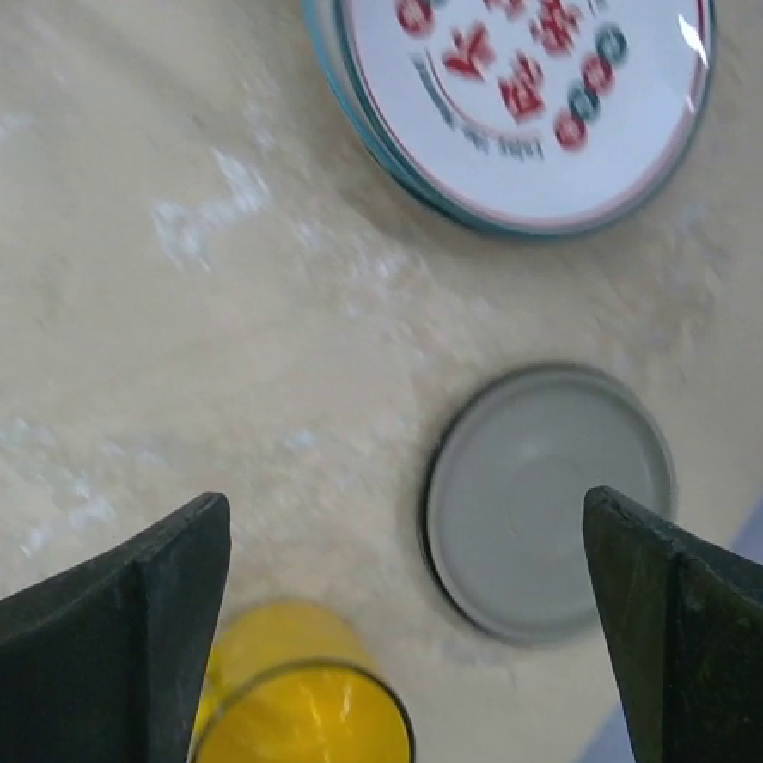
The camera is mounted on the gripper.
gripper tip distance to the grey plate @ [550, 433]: 221 mm
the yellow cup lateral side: left
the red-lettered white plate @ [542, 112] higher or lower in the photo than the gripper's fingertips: higher
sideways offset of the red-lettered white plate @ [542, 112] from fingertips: 69 mm to the right
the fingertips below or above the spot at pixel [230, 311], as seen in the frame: below
